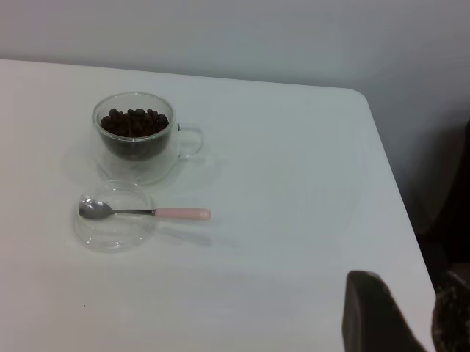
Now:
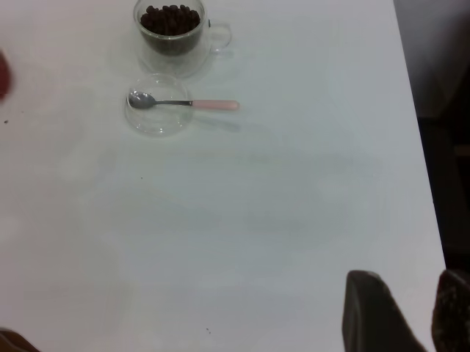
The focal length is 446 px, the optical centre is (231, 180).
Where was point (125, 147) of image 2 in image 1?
[68, 266]
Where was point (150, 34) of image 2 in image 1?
[111, 136]
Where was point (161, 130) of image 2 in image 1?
[116, 245]
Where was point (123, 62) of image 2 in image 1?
[78, 168]
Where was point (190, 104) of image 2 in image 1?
[153, 213]
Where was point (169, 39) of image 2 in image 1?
[132, 141]
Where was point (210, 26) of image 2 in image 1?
[179, 129]
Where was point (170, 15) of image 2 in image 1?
[136, 119]
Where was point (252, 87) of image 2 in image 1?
[226, 195]
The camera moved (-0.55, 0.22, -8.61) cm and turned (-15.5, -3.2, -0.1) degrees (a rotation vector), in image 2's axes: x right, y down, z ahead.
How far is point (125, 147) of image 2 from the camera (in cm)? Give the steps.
Same point in image 1: (68, 266)
Lens distortion: small
Corrected for the turn = (68, 266) rotated by (15.5, 3.2, 0.1) degrees = (98, 143)
Shift in x = 98 - 125 = -27 px
Pixels from centre = 98 - 231 = -133 px
Depth = (focal length × move right - pixels from centre × move ahead) / shift = (446 × (-0.55) - (-133) × (-8.61)) / (-27) = (-245.3 - 1145.13) / (-27) = -1390.43 / (-27) = 51.5 cm
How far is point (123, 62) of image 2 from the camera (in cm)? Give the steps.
Same point in image 1: (78, 168)
Lens distortion: small
Corrected for the turn = (78, 168) rotated by (15.5, 3.2, 0.1) degrees = (99, 44)
Shift in x = 99 - 123 = -24 px
Pixels from centre = 99 - 231 = -132 px
Depth = (focal length × move right - pixels from centre × move ahead) / shift = (446 × (-0.55) - (-132) × (-8.61)) / (-24) = (-245.3 - 1136.52) / (-24) = -1381.82 / (-24) = 57.6 cm
